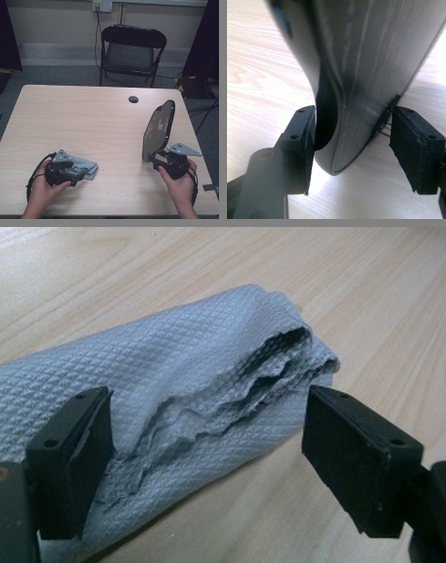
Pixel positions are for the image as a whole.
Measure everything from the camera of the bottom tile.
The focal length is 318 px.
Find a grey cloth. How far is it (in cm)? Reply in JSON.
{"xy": [161, 394], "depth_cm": 10.9}
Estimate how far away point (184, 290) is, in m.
0.153
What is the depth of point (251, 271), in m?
0.168
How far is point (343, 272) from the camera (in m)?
0.180
